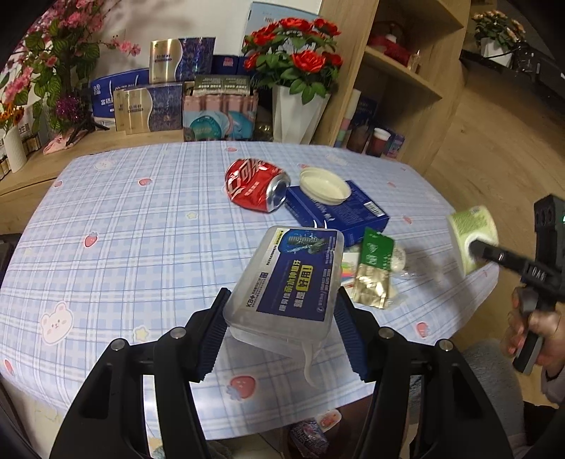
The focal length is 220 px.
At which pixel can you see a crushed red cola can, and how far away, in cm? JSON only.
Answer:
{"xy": [255, 185], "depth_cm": 34.5}

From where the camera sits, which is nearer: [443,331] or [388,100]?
[443,331]

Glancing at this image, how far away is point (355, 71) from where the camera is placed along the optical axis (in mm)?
452

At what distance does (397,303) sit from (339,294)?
23.4 cm

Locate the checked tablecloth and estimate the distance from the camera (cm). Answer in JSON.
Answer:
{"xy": [123, 247], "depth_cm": 24.5}

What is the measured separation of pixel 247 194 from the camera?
33.9 cm

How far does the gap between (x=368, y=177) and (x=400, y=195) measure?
0.342 ft

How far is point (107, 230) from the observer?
25.5cm

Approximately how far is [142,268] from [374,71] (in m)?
1.117

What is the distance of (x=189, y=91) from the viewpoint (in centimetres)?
51.6

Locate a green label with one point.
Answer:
[471,236]

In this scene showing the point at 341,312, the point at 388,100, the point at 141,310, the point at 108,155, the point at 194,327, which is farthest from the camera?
the point at 388,100

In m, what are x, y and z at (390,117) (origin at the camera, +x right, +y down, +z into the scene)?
(0.514, -0.552, 0.821)

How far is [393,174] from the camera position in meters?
0.626

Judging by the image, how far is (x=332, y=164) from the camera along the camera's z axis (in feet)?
1.800

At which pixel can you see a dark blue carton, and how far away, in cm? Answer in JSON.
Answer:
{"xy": [339, 212], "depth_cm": 32.8}

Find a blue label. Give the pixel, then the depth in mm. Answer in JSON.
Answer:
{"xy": [289, 279], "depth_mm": 110}

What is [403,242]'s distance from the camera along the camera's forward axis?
0.378 metres

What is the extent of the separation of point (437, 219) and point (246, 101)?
23.81 inches

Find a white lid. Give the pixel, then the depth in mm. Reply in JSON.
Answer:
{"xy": [324, 185], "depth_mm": 371}

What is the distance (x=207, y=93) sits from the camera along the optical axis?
20.91 inches

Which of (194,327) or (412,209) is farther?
(412,209)

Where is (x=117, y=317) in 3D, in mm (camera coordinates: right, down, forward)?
(-184, 93, 180)
